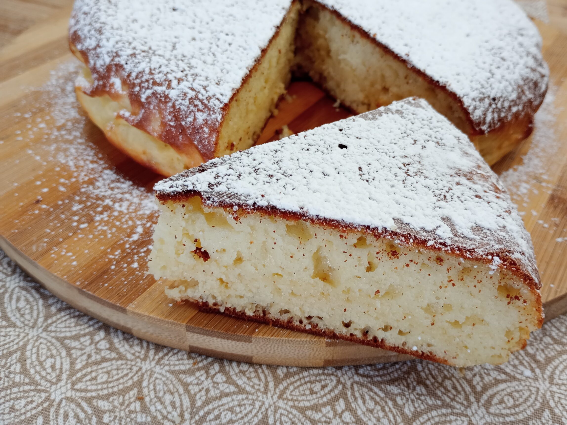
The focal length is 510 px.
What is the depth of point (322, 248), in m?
0.142
